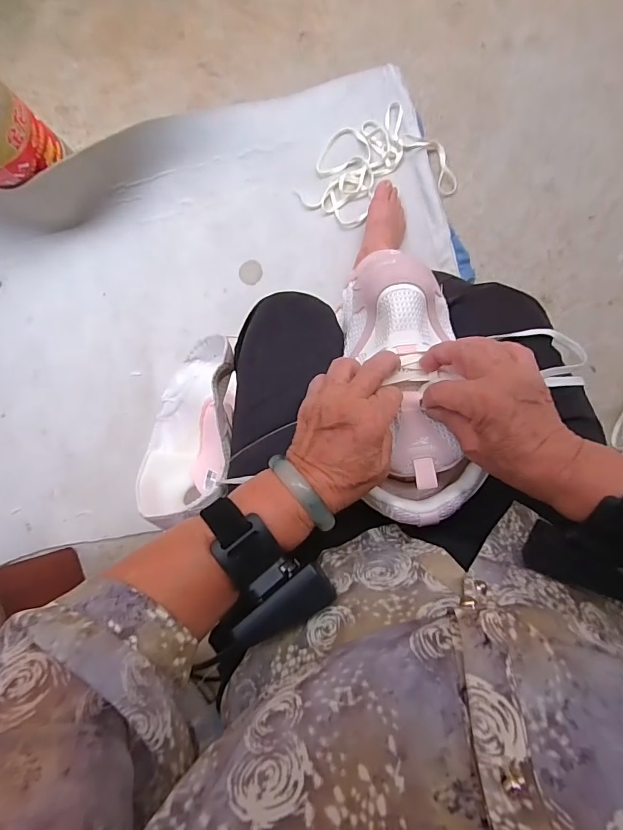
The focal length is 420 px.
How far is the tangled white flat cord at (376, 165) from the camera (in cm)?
80.8
